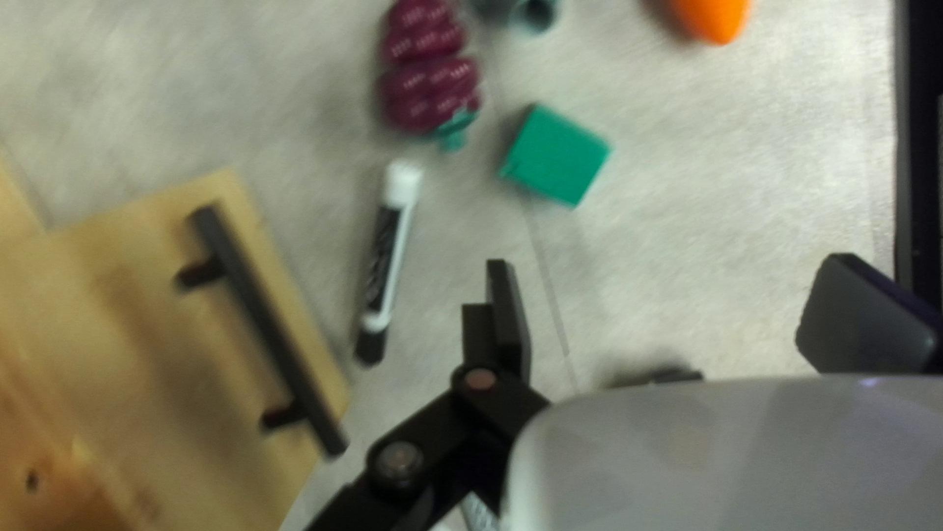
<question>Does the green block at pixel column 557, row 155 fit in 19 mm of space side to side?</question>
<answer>no</answer>
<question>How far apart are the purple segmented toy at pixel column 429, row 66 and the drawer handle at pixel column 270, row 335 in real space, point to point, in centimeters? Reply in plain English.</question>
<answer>The purple segmented toy at pixel column 429, row 66 and the drawer handle at pixel column 270, row 335 sit about 13.4 cm from each other.</answer>
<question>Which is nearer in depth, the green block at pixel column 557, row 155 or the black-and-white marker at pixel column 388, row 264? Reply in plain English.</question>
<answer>Checking the green block at pixel column 557, row 155 against the black-and-white marker at pixel column 388, row 264, the one with less depth is the green block.</answer>
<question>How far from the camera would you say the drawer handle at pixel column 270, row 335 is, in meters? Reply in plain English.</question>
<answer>Along the camera's viewing axis, the drawer handle at pixel column 270, row 335 is 0.232 m out.</answer>
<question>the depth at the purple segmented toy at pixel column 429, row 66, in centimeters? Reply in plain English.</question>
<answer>From the lens, the purple segmented toy at pixel column 429, row 66 is about 22.1 cm away.</answer>
